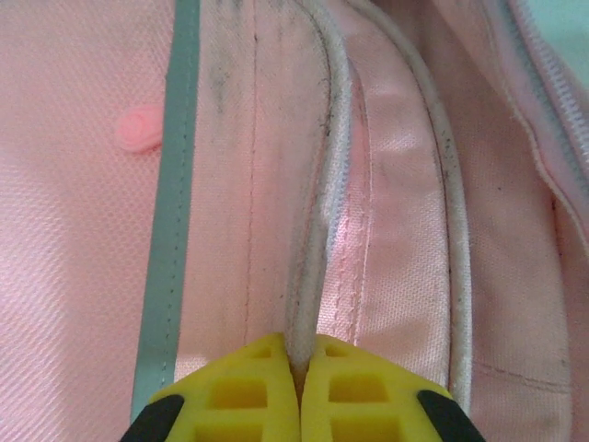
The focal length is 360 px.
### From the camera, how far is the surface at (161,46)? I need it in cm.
Close to 11 cm.

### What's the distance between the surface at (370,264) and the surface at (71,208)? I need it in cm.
About 9 cm.

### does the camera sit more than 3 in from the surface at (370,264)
yes

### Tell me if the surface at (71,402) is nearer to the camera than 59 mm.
no

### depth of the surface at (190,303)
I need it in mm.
I'd estimate 98 mm.

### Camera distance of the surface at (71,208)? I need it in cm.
About 10 cm.

